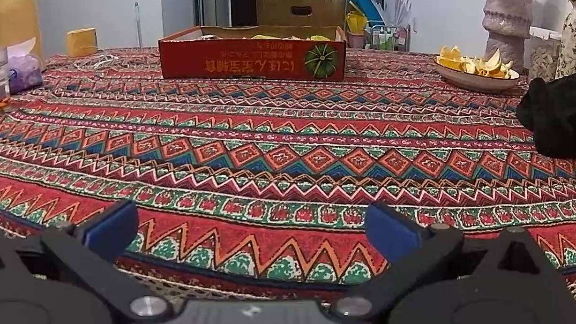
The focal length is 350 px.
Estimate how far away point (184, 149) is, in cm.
34.6
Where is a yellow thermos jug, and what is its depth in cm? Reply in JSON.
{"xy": [13, 11], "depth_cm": 65.4}
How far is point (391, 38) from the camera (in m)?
2.052
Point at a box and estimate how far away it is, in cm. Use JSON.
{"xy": [187, 55], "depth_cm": 59.5}
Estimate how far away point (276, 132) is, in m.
0.378
